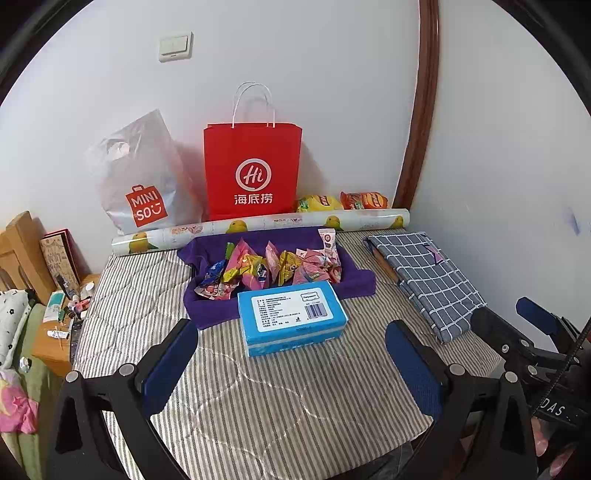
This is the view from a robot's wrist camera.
Between the purple cloth located at (x=354, y=283) and the yellow chip bag located at (x=320, y=203), which is nearer the lens?

the purple cloth

How long would a straight line from the orange chip bag located at (x=364, y=200) to the red paper bag located at (x=253, y=170) be?

15.4 in

Distance of the striped tabletop located at (x=265, y=402) relative to the purple cloth located at (x=354, y=283)?

10.5 in

